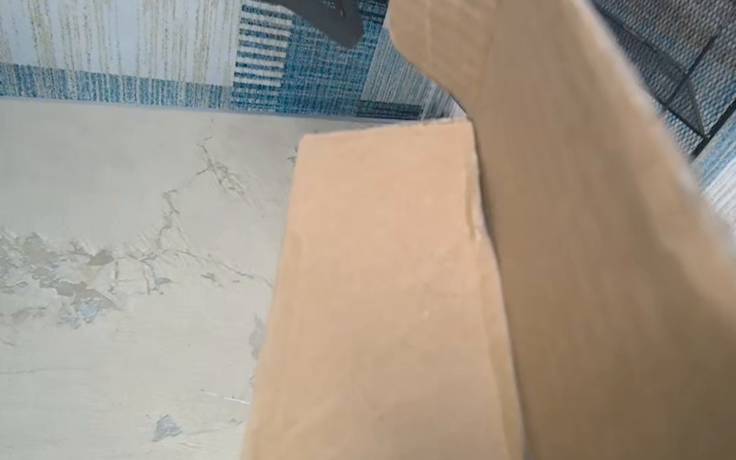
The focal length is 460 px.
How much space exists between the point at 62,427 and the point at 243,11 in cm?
50.8

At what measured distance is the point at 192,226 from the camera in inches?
17.27

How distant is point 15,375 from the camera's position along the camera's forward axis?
0.29 meters

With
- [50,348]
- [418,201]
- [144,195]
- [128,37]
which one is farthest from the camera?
[128,37]

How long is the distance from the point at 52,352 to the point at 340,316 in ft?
1.03

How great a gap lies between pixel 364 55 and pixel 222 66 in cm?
21.5

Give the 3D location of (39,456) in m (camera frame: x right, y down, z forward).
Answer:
(-0.191, 0.125, 0.263)

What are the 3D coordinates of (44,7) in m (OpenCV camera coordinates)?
(-0.342, -0.217, 0.536)

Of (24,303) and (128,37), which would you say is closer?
(24,303)

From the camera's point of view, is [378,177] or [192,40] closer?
[378,177]

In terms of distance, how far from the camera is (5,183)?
40.9 cm

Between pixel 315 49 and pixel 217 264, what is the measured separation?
1.308 feet

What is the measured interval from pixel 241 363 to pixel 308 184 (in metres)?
0.27

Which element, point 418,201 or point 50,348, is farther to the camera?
point 50,348

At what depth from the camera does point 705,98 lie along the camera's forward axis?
18.77 inches

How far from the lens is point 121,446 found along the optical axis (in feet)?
0.92

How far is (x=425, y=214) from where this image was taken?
0.10 meters

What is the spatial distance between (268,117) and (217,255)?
0.26m

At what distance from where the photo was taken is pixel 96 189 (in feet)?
1.43

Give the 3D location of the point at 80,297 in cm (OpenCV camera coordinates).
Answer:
(-21.3, 4.9, 34.8)

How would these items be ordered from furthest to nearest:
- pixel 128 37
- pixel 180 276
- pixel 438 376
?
pixel 128 37 > pixel 180 276 > pixel 438 376

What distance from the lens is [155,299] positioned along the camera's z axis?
36.7cm

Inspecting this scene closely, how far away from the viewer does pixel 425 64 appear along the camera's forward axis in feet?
0.42
